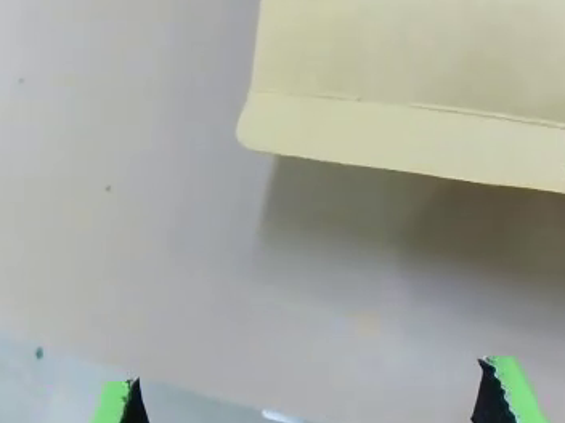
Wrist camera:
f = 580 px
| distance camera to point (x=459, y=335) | 0.21 m. |
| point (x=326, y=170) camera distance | 0.24 m. |
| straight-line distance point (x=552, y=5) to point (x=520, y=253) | 0.10 m. |
